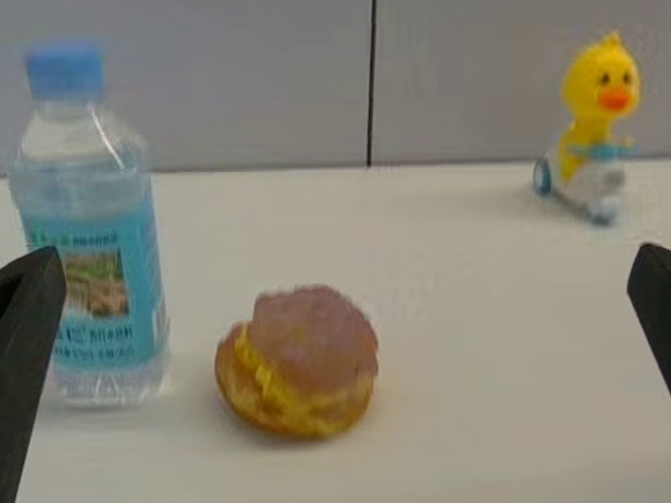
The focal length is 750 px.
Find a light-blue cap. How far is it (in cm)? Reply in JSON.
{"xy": [64, 64], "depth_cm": 31.0}
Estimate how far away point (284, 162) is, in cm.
65.7
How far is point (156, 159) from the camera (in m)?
0.650
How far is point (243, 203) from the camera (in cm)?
59.7
